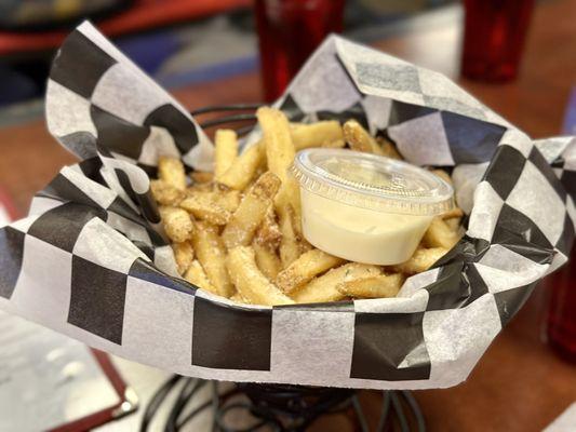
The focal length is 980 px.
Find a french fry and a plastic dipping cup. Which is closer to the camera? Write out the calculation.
French fry: pixel (280, 154), depth ≈ 44.4 cm
Plastic dipping cup: pixel (367, 204), depth ≈ 39.6 cm
Depths: 39.6 < 44.4
Closer to the camera: plastic dipping cup
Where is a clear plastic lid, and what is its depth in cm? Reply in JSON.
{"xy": [373, 183], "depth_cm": 42.9}
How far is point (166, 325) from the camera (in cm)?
35.7
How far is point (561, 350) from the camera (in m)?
0.48
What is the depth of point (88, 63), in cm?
45.1
